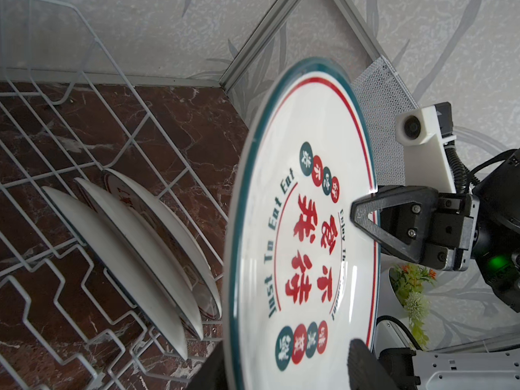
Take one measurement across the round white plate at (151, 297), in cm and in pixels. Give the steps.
Actual span ≈ 14.7 cm
Edge pixels: (63, 192), (186, 340)
Span in pixels = √((186 - 63)² + (340 - 192)²) = 192 px
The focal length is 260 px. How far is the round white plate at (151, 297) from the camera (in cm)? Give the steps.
Depth = focal length · actual span / span in pixels = 260 · 14.7 / 192 = 19.9 cm
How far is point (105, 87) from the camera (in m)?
0.457
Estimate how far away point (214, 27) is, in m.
0.590
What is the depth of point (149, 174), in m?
0.443
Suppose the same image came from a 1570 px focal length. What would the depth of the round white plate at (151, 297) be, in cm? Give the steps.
Depth = focal length · actual span / span in pixels = 1570 · 14.7 / 192 = 120.2 cm
